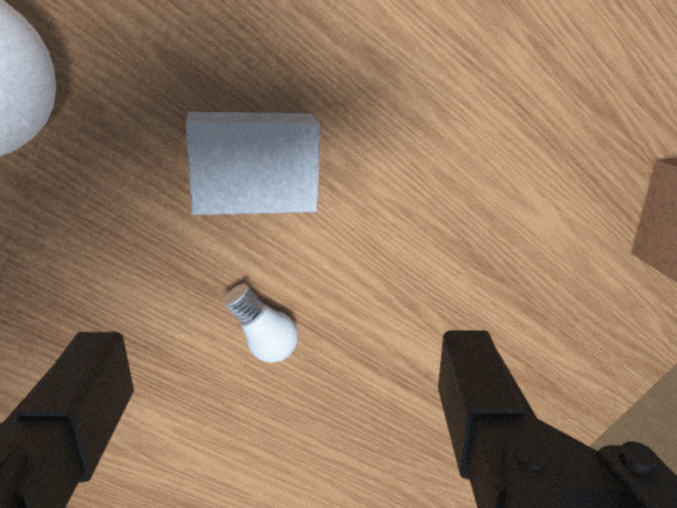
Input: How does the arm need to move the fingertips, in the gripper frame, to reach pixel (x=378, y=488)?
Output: 41 millimetres to the right, 268 millimetres down, 202 millimetres forward
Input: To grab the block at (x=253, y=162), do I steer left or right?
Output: left
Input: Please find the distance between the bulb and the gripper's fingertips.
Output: 196 millimetres
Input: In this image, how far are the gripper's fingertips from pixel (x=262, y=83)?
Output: 196 millimetres
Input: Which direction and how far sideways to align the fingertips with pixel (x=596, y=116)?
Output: 161 millimetres to the right
